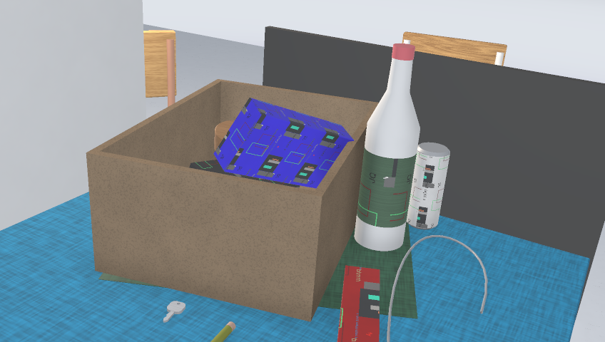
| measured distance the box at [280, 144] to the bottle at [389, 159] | 16.7 cm |
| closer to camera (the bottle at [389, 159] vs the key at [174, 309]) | the key |
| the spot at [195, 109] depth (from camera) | 101.1 cm |
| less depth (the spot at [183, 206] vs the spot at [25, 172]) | the spot at [183, 206] |
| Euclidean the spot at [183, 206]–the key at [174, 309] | 12.8 cm |
